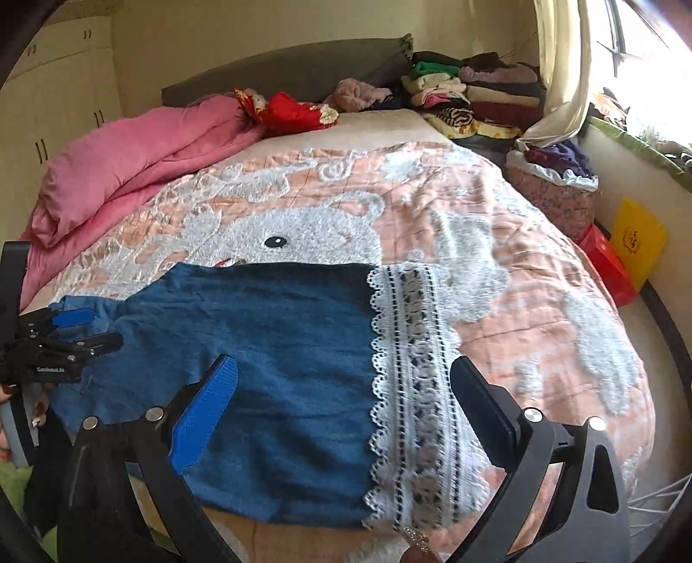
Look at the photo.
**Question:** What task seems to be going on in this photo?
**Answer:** Folding or spreading out fabric

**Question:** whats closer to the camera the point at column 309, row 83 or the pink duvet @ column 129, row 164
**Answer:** The pink duvet @ column 129, row 164

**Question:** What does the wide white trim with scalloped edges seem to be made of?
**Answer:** It seems to be made of lace.

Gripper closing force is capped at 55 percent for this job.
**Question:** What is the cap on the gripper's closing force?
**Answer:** 55 percent

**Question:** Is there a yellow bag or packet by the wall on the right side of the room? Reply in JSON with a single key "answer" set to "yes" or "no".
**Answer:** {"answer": "yes"}

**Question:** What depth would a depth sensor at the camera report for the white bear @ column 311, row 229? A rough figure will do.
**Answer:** Roughly 0.34m

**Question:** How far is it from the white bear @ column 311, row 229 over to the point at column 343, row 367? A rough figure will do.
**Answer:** Roughly 0.21m

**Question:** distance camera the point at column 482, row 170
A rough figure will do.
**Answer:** Roughly 0.48m

